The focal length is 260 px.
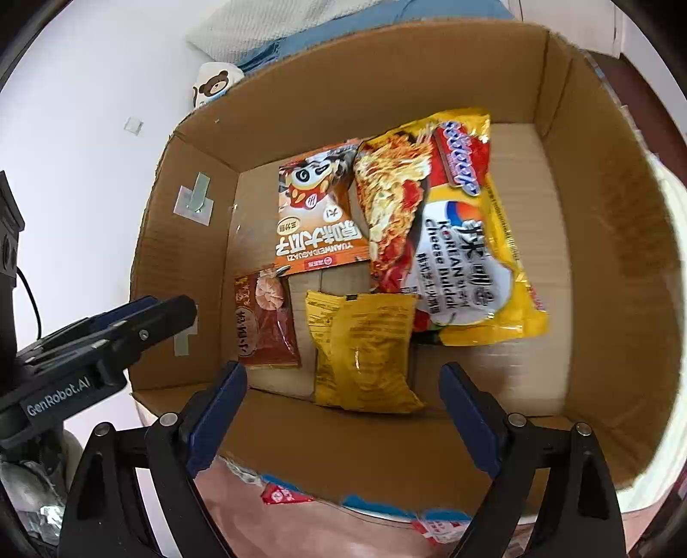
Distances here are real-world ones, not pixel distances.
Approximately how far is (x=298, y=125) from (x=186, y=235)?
14.1cm

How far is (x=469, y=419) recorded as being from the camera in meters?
0.079

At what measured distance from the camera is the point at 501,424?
6.6 centimetres

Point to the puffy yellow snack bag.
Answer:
[365,352]

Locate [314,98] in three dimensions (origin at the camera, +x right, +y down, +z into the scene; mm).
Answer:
(-25, -159, 175)

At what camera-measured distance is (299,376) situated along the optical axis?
0.665 ft

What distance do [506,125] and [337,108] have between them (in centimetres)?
14.6

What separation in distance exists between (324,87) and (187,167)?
141mm

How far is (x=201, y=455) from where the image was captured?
64mm

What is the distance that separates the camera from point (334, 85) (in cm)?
16.2

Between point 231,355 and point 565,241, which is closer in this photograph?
point 565,241

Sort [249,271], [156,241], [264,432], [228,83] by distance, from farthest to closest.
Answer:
[228,83] → [249,271] → [156,241] → [264,432]

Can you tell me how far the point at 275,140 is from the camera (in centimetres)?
22.3

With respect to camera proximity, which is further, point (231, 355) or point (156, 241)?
point (231, 355)

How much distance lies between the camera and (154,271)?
0.174 meters

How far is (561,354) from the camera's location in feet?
0.425

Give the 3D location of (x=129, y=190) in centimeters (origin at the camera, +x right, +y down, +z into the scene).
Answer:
(-88.7, -42.2, 76.7)

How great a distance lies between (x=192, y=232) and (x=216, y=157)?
89 mm
